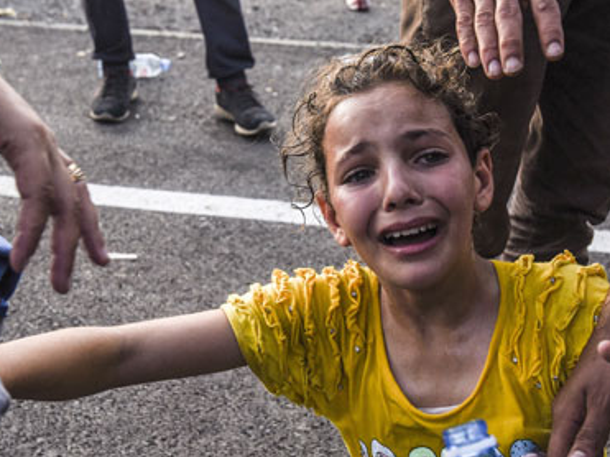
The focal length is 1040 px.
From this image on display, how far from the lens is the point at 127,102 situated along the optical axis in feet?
17.6

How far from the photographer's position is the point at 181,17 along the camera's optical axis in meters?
6.68

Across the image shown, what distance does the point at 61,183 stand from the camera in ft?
4.78

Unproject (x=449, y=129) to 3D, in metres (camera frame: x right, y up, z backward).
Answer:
(0.29, 0.20, -2.11)

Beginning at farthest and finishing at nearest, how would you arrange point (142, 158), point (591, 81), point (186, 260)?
point (142, 158), point (186, 260), point (591, 81)

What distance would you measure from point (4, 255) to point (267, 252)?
2.47m

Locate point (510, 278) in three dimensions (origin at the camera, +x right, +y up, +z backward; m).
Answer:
(0.41, -0.10, -2.09)

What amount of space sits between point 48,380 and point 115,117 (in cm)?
348

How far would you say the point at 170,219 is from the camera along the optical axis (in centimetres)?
434

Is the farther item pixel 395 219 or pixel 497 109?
pixel 497 109

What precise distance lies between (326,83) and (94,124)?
3.20m

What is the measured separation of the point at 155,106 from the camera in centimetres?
546

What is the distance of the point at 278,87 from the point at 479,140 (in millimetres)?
3411

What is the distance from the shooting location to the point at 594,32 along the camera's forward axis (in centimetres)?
258

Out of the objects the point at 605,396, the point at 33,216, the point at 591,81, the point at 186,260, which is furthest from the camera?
the point at 186,260

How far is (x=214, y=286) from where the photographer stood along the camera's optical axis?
381 centimetres

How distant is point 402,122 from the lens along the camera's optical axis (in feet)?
6.78

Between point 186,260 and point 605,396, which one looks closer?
point 605,396

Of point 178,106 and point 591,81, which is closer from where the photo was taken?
point 591,81

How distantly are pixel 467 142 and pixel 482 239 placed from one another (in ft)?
1.79

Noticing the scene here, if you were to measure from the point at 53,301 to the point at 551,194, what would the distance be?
1895 mm

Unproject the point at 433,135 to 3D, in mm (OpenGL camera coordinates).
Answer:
(253, 183, -2067)

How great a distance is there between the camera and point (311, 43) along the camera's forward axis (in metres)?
6.18
